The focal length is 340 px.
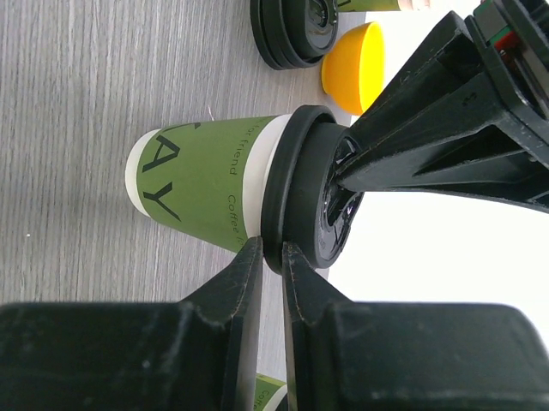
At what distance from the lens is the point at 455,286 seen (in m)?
0.50

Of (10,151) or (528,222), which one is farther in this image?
(528,222)

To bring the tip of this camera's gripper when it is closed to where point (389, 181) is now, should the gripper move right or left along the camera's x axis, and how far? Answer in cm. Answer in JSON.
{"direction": "right", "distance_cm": 5.8}

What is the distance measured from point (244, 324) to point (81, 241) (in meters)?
0.15

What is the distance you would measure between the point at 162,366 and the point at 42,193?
0.17m

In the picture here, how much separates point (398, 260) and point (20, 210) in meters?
0.51

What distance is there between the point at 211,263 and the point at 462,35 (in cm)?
23.1

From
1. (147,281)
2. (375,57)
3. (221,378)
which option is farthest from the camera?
(375,57)

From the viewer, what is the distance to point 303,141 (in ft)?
0.45

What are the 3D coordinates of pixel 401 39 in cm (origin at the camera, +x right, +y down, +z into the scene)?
(20.5, -27.0, 54.4)

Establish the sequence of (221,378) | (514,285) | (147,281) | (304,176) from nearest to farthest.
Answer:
1. (221,378)
2. (304,176)
3. (147,281)
4. (514,285)

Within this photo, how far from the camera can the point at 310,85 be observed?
39.4 centimetres

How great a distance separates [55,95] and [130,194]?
2.53 inches

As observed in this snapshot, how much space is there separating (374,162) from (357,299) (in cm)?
46.4

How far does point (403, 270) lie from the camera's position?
0.54 metres

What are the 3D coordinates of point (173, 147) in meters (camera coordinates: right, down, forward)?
(-0.052, -0.030, 0.172)

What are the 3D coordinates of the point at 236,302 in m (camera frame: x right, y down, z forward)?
(-0.009, 0.022, 0.076)

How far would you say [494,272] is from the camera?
18.86 inches

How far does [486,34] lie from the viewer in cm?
12.5

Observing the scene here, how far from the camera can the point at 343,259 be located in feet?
1.91

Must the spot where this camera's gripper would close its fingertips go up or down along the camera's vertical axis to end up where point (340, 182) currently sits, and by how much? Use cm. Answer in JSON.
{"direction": "up", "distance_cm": 2.9}

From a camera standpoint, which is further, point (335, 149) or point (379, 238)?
point (379, 238)

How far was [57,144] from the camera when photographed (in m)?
0.17

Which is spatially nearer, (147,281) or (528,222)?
(147,281)

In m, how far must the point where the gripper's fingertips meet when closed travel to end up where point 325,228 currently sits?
0.03

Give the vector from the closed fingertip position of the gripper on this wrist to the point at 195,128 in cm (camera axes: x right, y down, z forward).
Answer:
(-4.0, -5.8, 2.7)

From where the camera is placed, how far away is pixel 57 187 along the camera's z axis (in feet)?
0.55
